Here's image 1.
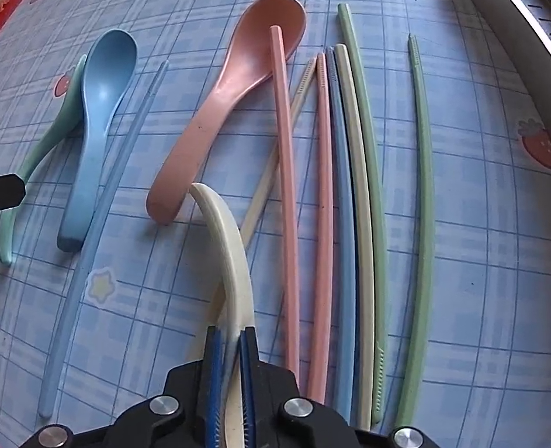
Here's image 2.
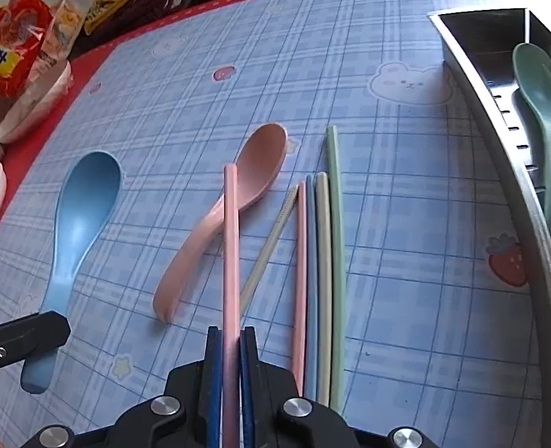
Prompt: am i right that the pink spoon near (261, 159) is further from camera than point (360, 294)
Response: Yes.

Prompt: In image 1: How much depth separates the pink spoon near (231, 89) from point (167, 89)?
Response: Close to 33 millimeters.

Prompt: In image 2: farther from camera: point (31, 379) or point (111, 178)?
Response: It would be point (111, 178).

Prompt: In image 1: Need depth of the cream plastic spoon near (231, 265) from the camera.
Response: Its depth is about 134 millimeters.

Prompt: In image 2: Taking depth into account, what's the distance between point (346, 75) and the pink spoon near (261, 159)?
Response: Roughly 113 millimeters.

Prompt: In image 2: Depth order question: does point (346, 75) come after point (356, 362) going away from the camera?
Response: Yes.

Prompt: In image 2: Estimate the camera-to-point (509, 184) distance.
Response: About 161 millimeters from the camera.

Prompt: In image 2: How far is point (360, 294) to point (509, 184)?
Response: I'd say 101 millimeters.

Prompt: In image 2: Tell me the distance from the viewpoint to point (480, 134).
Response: About 201 millimeters.

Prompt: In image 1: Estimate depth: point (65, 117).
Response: Looks like 188 millimeters.

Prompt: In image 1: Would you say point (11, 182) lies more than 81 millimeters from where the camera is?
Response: Yes.

